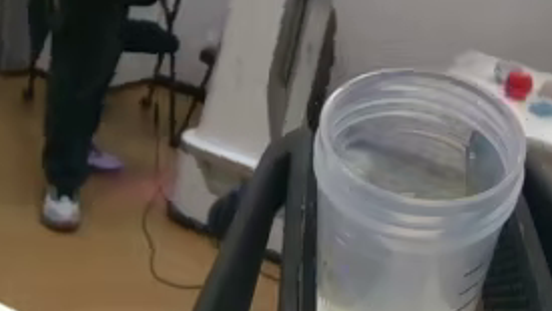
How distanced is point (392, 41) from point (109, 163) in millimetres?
1458

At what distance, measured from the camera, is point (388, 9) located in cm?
310.7

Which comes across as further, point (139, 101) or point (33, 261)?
point (139, 101)

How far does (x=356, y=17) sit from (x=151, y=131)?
111.6 cm

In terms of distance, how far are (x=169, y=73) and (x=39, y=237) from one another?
1.544 m

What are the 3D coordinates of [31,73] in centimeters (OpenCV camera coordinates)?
(-114.5, -38.4, 323.1)

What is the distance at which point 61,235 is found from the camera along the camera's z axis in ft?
6.550

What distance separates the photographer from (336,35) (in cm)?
325.1

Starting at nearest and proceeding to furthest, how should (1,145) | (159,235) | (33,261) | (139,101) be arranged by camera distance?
(33,261) < (159,235) < (1,145) < (139,101)

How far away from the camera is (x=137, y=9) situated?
3162 mm

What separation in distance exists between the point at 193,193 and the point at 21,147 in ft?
2.560

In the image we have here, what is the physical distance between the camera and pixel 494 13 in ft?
9.504

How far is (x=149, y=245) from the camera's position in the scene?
2041mm

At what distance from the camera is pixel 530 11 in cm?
282.3

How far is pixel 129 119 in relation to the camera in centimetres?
307.0

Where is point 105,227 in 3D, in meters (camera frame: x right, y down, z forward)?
(-0.527, 0.229, 2.099)

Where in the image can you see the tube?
(398, 287)
